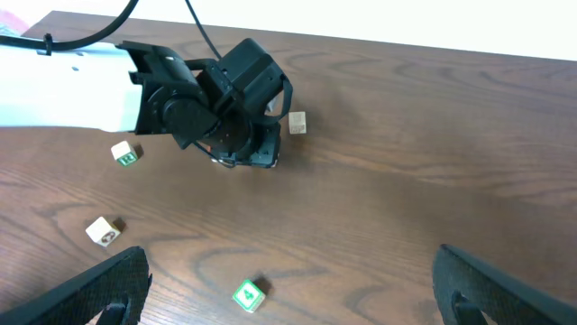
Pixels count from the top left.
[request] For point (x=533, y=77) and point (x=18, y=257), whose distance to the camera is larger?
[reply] point (x=533, y=77)
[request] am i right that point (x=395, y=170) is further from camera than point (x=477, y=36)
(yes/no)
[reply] No.
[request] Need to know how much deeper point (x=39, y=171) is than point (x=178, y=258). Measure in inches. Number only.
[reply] 4.6
